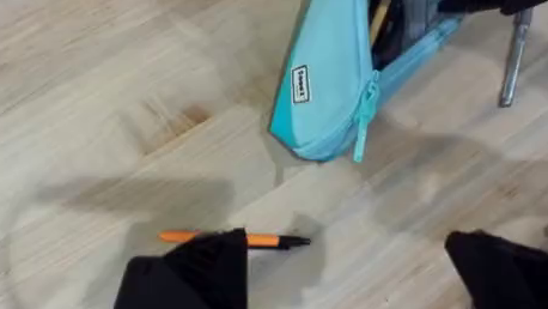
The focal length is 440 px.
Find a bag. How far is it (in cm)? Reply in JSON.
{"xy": [336, 90], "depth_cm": 37.2}
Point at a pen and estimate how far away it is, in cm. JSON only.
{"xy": [267, 241], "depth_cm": 42.3}
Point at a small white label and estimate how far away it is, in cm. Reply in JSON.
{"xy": [302, 85], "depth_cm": 39.8}
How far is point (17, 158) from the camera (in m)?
0.378
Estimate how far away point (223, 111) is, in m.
0.423
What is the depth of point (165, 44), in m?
0.411
